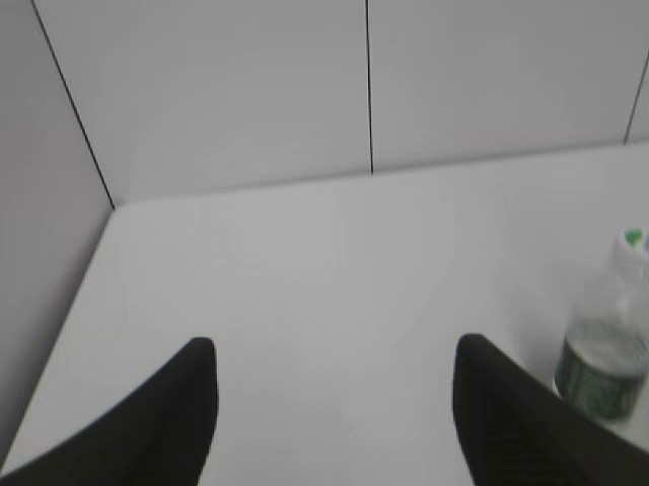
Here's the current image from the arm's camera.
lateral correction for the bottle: right
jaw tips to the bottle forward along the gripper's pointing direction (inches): 7.8
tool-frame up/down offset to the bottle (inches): down 5.7
